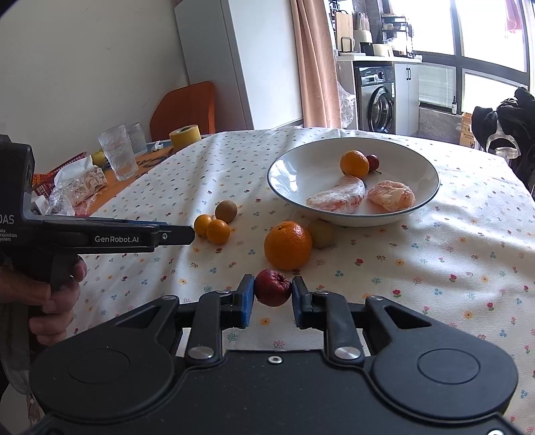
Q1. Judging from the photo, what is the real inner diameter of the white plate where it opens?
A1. 0.196 meters.

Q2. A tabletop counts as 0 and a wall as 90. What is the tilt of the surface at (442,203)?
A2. 0 degrees.

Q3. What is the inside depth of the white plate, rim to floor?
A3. 0.032 meters.

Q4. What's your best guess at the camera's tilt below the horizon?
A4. 35 degrees.

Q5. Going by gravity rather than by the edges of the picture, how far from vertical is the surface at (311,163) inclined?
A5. 51 degrees.

